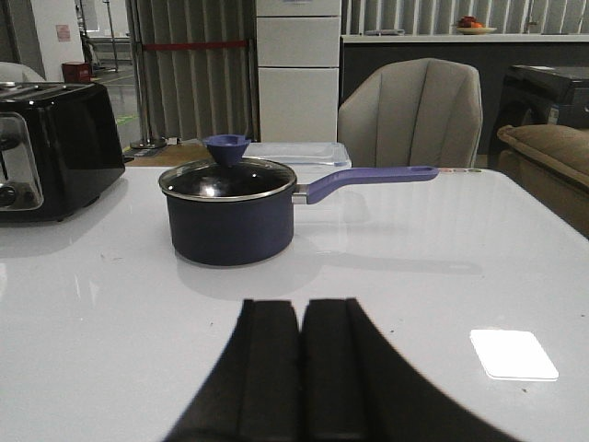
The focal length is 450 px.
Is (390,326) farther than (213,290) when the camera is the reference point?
No

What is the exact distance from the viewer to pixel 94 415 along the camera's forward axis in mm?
344

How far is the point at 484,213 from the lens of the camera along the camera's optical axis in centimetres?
71.0

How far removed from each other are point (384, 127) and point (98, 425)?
1476 millimetres

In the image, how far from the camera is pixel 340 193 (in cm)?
79.0

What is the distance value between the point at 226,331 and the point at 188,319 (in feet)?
0.15

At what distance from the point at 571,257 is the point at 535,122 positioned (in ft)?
5.35

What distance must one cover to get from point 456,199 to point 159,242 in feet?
1.59

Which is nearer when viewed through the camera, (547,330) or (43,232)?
(547,330)

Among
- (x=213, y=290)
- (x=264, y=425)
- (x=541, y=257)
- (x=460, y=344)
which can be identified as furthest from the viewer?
(x=541, y=257)

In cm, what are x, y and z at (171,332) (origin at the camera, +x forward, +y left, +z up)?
(43.6, 11.5, -11.7)

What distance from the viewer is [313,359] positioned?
94 mm

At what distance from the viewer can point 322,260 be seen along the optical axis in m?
0.57

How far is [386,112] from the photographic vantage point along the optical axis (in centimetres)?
164.0

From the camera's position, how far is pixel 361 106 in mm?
1623

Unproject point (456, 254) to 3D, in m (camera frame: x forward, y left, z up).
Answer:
(0.583, -0.211, -0.057)

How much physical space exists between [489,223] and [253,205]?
36.8 cm

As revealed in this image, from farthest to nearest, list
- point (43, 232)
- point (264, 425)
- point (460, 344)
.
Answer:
point (43, 232) → point (460, 344) → point (264, 425)

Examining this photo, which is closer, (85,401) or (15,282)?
(85,401)

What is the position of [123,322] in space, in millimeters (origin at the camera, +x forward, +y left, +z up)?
(449, 165, -111)

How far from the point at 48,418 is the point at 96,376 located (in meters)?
0.05

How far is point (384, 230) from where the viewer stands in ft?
2.13

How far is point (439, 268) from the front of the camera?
548mm
